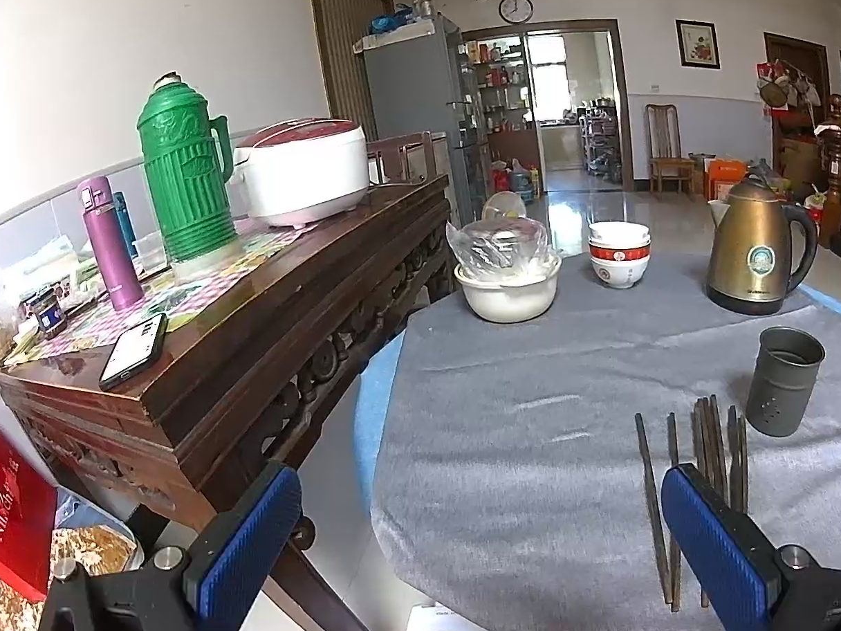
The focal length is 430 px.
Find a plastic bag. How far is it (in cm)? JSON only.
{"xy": [504, 249], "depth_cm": 64.2}
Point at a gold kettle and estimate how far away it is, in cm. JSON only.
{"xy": [750, 277], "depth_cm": 58.9}
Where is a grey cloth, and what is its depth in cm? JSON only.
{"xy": [507, 490], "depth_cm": 39.9}
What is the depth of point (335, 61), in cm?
224.1
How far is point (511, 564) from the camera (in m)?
0.321
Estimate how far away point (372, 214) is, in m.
0.694
